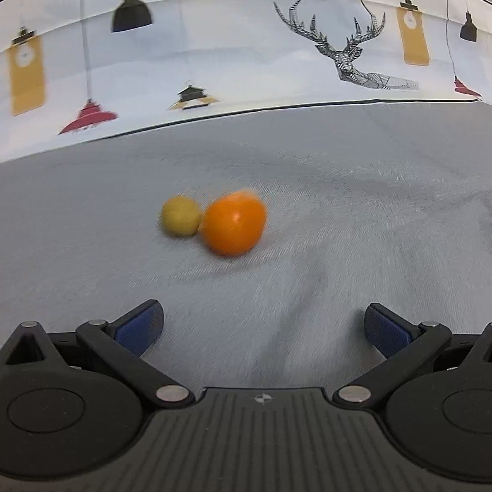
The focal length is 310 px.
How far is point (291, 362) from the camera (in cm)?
12.5
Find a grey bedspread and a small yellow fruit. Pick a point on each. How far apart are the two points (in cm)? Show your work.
Grey bedspread: at (392, 210), depth: about 19.7 cm
Small yellow fruit: at (180, 216), depth: about 18.3 cm
Gap in the image plane: about 13.7 cm
Depth gap = 19.7 - 18.3 = 1.4 cm
Straight-line distance = sqrt(gap in the image plane^2 + depth gap^2) = sqrt(13.7^2 + 1.4^2) = 13.8 cm
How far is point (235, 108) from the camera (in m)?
0.320
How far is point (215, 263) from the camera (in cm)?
17.0
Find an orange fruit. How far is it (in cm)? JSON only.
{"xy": [234, 223], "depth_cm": 16.4}
